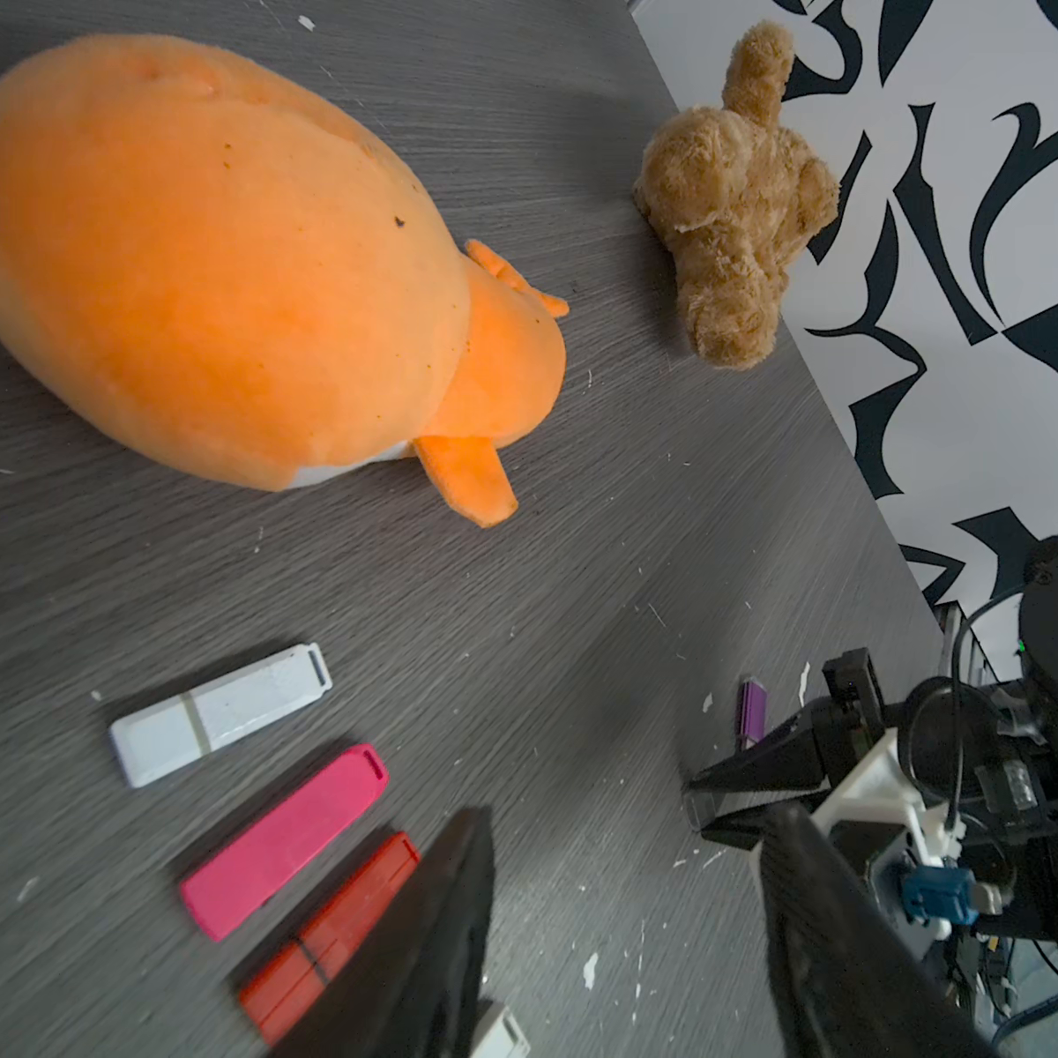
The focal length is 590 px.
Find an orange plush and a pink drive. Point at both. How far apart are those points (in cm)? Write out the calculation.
Orange plush: at (205, 255), depth ≈ 13.0 cm
Pink drive: at (228, 887), depth ≈ 16.2 cm
Gap across the image ≈ 15.1 cm
Depth gap = 16.2 − 13.0 = 3.2 cm
Straight-line distance = √(gap across the image² + depth gap²) = √(15.1² + 3.2²) = 15.4 cm
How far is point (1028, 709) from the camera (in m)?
0.23
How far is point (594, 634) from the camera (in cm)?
29.6
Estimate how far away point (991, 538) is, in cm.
65.3
